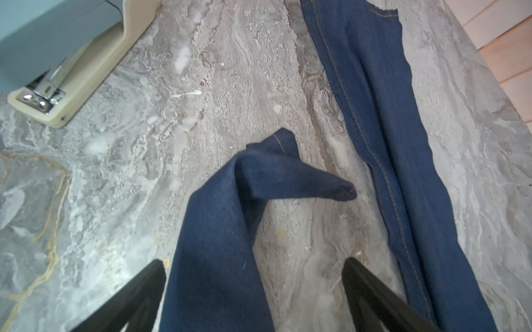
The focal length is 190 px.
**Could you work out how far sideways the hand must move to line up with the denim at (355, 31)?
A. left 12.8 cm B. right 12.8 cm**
B.

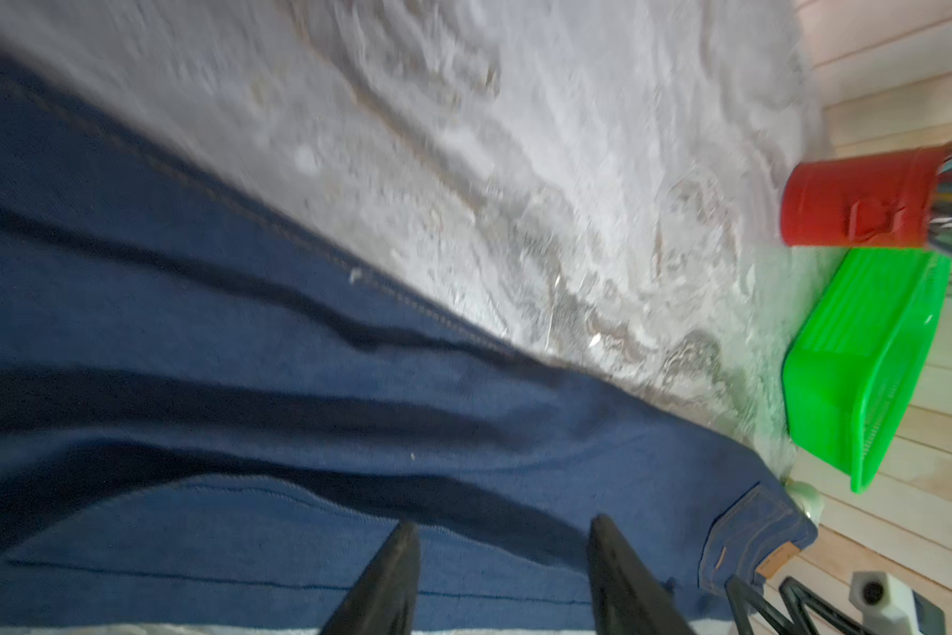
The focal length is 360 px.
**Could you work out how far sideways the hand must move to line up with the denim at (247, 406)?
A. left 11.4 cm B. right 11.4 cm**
A.

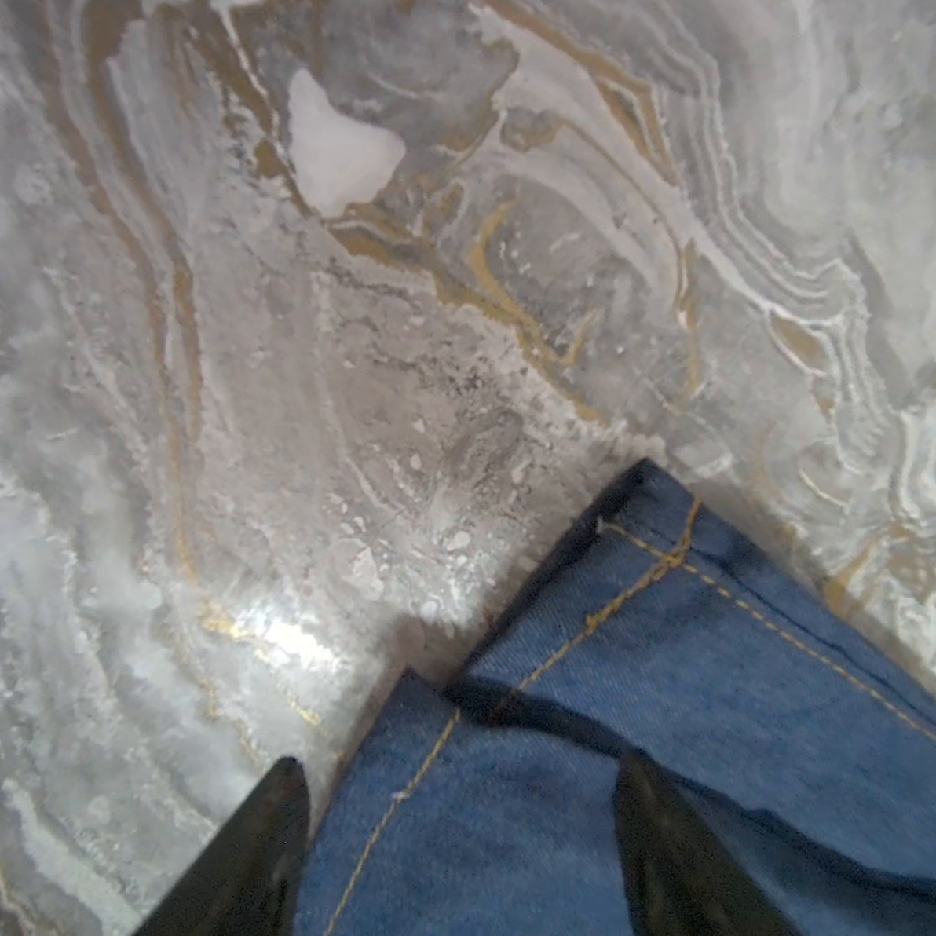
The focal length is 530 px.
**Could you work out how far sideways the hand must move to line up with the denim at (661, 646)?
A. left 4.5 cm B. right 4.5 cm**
B.

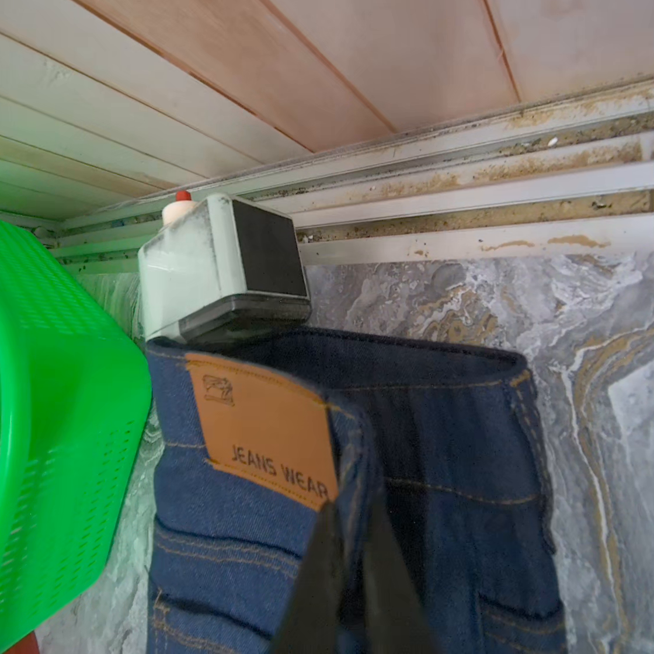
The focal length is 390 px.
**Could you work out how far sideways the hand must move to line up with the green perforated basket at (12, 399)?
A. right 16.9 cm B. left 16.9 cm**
B.

